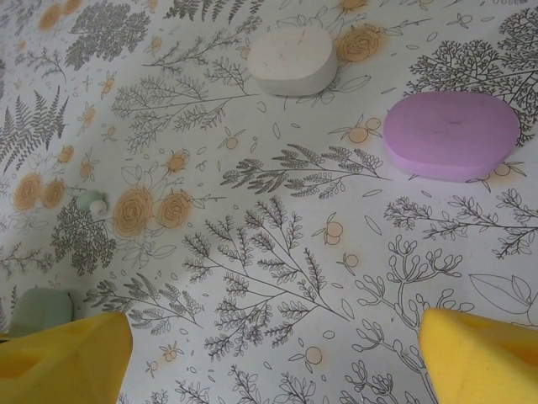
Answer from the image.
In the wrist camera image, pointing straight at the white charging case at 292,59 requires the gripper to move up.
Looking down the gripper's axis, the fingertips are behind the white charging case at 292,59 by 153 mm.
Relative to the gripper, the white charging case at 292,59 is on the right.
The purple charging case at 451,135 lies to the gripper's right.
The remaining forward travel before the fingers are even with the purple charging case at 451,135 is 82 mm.
For the jaws to point directly at the purple charging case at 451,135, the camera frame direction is up.
